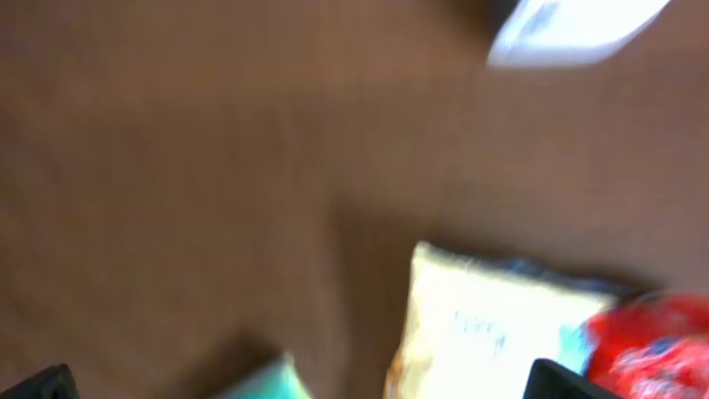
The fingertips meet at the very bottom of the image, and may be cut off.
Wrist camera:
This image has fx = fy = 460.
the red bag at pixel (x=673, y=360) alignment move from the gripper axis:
19.7 cm to the right, 9.7 cm down
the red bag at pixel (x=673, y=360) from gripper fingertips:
24.7 cm
